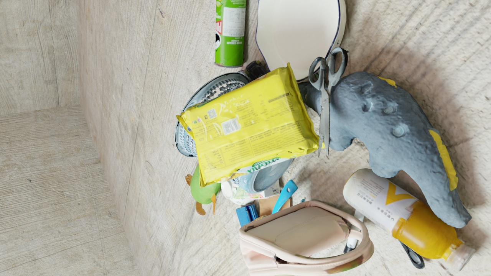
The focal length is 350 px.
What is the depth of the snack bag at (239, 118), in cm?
61.9
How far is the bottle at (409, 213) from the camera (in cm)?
52.4
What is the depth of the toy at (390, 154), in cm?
53.3
